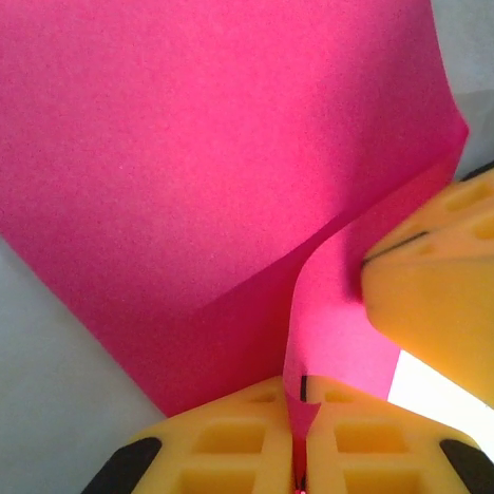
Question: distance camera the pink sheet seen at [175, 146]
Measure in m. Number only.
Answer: 0.069

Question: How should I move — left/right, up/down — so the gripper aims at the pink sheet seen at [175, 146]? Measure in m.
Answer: left: 0.021 / up: 0.056

